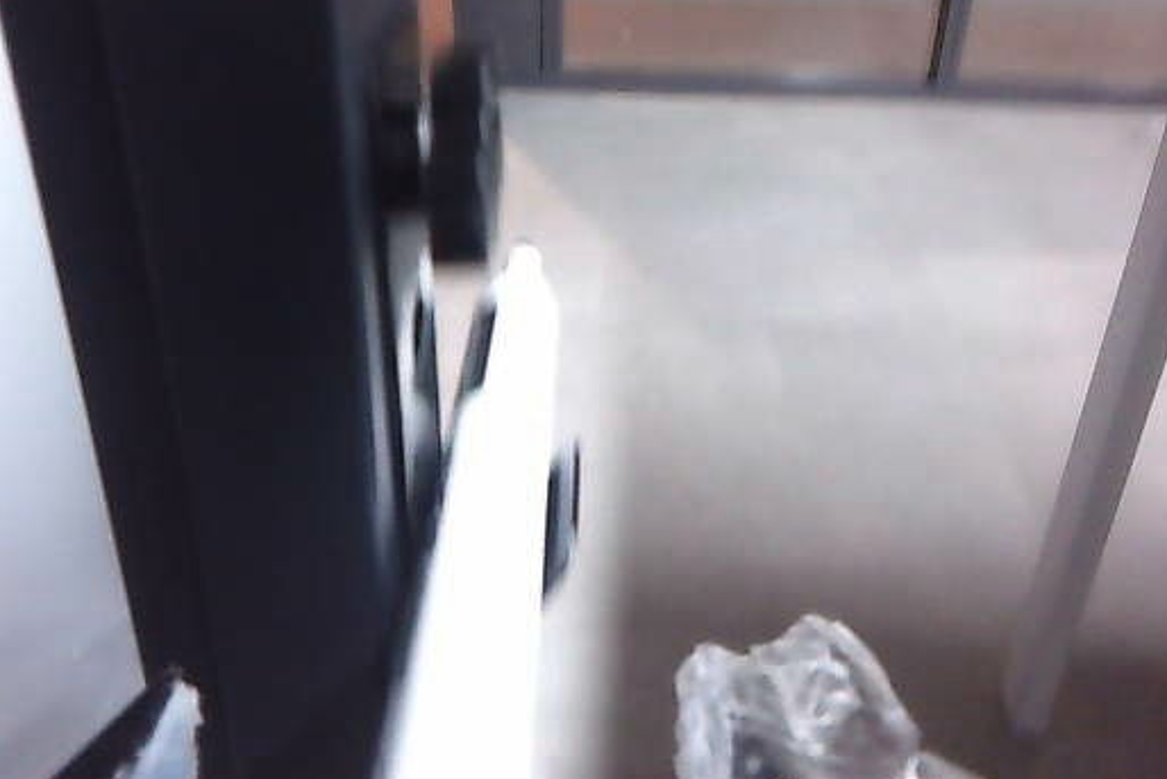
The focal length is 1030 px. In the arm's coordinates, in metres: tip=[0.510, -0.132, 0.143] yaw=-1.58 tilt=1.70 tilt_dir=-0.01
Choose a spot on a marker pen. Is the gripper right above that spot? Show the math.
Marker pen: pixel (493, 514)
Going straight down, the gripper lands at: (445, 752)
Gap right in the image ≈ 0.003 m
Gap up in the image ≈ 0.032 m
Image right, in the arm's axes = (cos(yaw), sin(yaw)) = (cos(-1.58), sin(-1.58)) = (-0.009, -1.000)
Image up, in the arm's axes = (-sin(yaw), cos(yaw)) = (1.000, -0.009)
Move = gap right × image right + gap up × image up = 0.003 × (-0.009, -1.000) + 0.032 × (1.000, -0.009) = (0.032, -0.003) m
Target = tip + move = (0.510, -0.132) + (0.032, -0.003) = (0.542, -0.135) m
Length of the move = √(0.032² + (-0.003)²) = 0.032 m
Lined up (within 0.02 m)? 0.032 ≥ 0.02, so no
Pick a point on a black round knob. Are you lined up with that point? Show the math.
Black round knob: pixel (462, 160)
Going straight down, the gripper lands at: (445, 752)
Gap right in the image ≈ 0.001 m
Gap up in the image ≈ 0.025 m
Image right, in the arm's axes = (cos(yaw), sin(yaw)) = (cos(-1.58), sin(-1.58)) = (-0.009, -1.000)
Image up, in the arm's axes = (-sin(yaw), cos(yaw)) = (1.000, -0.009)
Move = gap right × image right + gap up × image up = 0.001 × (-0.009, -1.000) + 0.025 × (1.000, -0.009) = (0.025, -0.001) m
Target = tip + move = (0.510, -0.132) + (0.025, -0.001) = (0.535, -0.133) m
Length of the move = √(0.025² + (-0.001)²) = 0.025 m
Lined up (within 0.02 m)? 0.025 ≥ 0.02, so no
